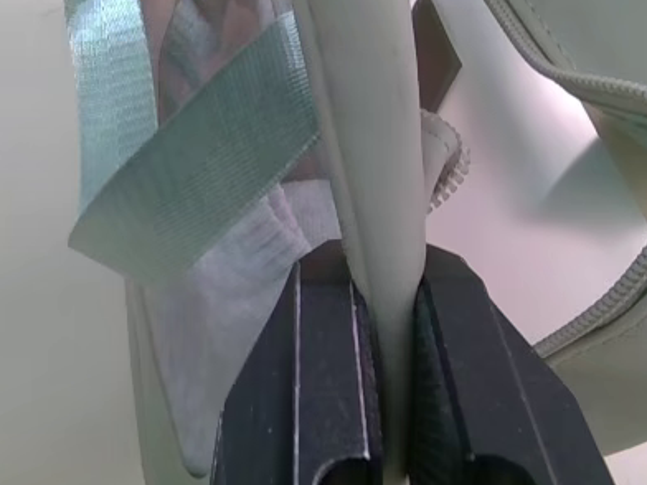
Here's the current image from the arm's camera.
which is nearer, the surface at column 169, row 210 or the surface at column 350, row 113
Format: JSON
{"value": "surface at column 350, row 113"}
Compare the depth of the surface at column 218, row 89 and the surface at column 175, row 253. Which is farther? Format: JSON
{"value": "surface at column 175, row 253"}
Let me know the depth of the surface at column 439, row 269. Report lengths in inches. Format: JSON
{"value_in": 3.0}
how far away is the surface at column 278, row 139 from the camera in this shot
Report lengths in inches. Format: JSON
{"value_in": 3.9}
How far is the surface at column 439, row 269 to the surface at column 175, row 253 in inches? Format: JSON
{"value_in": 2.9}
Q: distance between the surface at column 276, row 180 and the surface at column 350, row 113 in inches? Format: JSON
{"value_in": 1.5}
